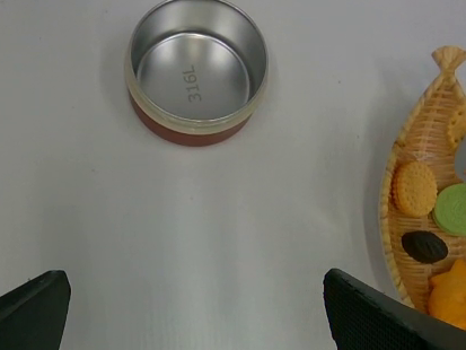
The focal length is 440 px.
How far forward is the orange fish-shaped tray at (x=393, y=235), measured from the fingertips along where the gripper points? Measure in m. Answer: Roughly 0.149m
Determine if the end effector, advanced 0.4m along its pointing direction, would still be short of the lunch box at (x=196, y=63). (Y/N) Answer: N
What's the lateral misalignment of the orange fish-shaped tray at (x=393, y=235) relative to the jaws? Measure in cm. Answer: Right by 16.7cm
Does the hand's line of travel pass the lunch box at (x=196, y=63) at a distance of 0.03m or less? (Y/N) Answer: N
